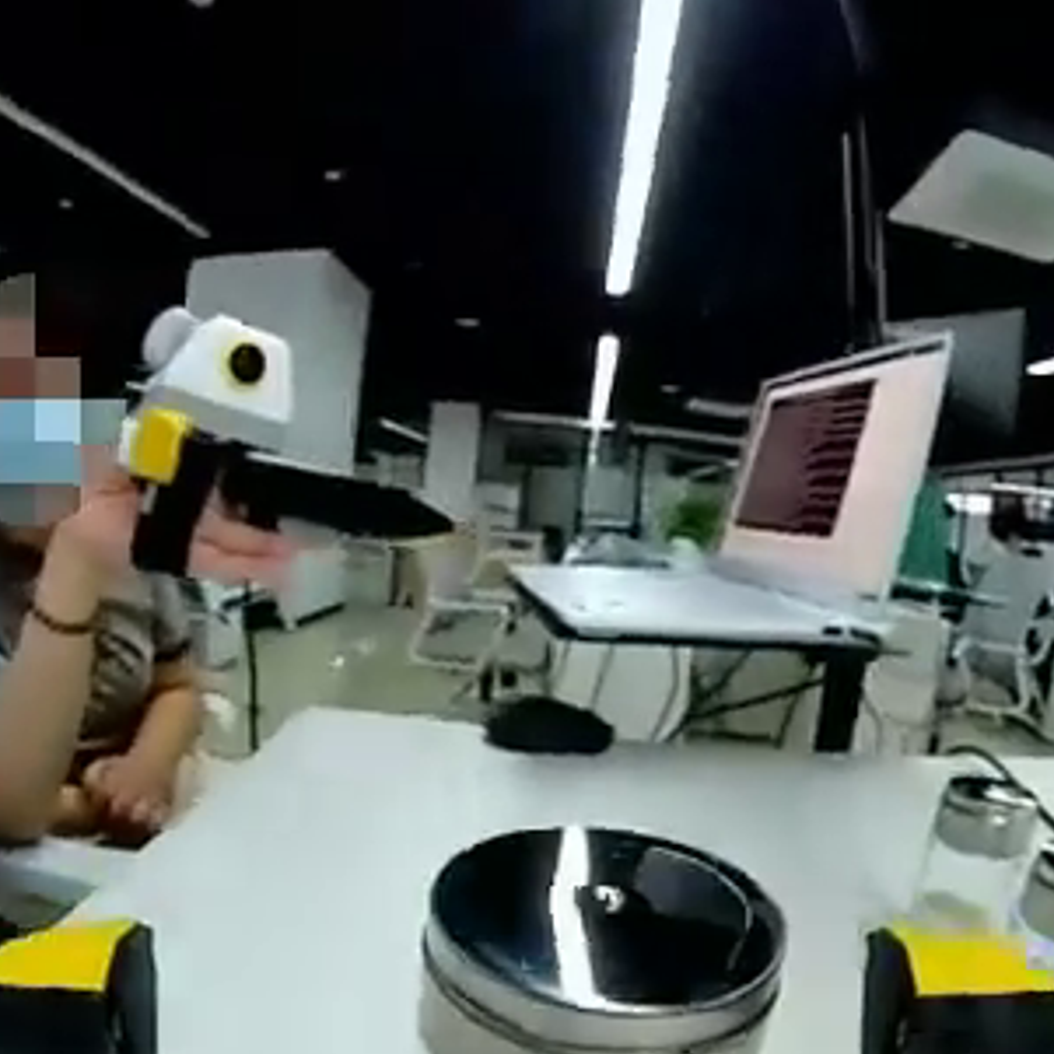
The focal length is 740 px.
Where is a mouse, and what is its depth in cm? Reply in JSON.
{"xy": [534, 726], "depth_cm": 55.7}
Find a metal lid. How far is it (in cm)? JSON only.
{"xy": [985, 817], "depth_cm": 24.1}
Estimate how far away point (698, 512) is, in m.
3.210
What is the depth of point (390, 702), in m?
3.180
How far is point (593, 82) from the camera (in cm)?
244.2
